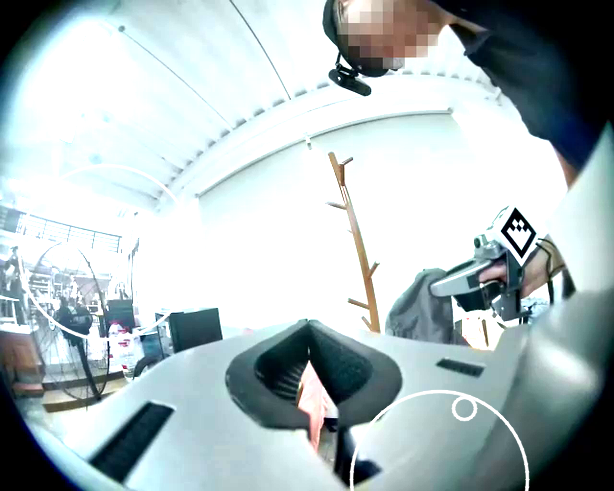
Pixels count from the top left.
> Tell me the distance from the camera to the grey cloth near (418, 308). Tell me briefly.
Estimated at 0.20m.
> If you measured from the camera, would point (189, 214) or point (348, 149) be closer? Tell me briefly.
point (348, 149)
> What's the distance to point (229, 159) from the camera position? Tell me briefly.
Roughly 1.53m from the viewpoint.
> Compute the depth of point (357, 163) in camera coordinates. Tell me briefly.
I'd say 1.16m.
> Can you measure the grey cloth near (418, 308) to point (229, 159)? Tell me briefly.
Around 2.12m, point to point.
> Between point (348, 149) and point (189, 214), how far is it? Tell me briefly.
roughly 2.26m
